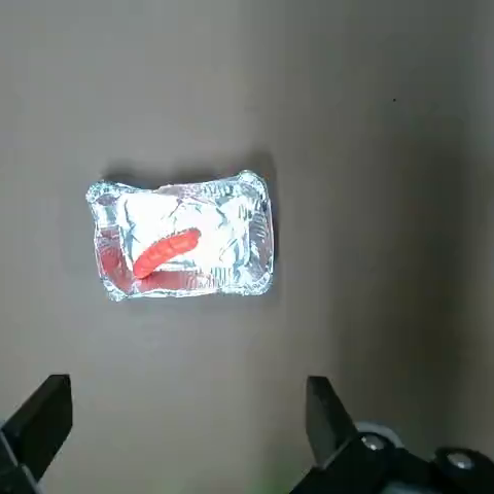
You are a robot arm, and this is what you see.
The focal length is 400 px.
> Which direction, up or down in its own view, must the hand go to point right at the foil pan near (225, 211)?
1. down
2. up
2
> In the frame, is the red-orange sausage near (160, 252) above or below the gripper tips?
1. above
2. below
1
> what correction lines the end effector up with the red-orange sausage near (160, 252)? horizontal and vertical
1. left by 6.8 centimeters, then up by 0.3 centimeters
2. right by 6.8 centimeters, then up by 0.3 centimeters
1
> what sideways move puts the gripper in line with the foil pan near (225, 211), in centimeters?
right by 1.9 centimeters
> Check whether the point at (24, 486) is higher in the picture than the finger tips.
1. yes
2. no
2
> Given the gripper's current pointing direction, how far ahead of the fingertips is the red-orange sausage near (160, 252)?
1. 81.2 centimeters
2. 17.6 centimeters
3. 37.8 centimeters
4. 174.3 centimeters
3
